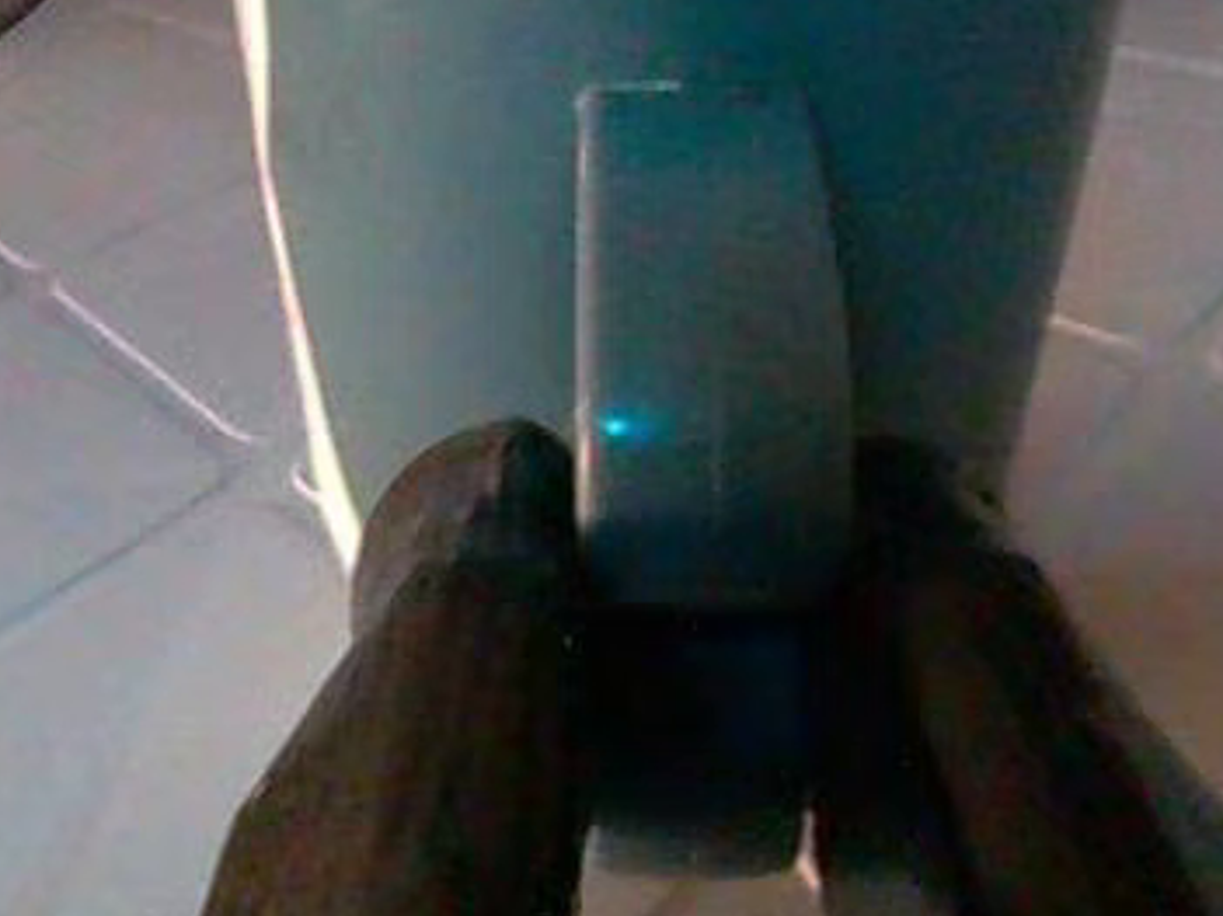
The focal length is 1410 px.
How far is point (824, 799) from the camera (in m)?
0.083
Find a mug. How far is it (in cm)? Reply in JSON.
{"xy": [674, 8], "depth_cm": 8.9}
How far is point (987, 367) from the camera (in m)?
0.122
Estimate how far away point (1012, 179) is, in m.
0.106
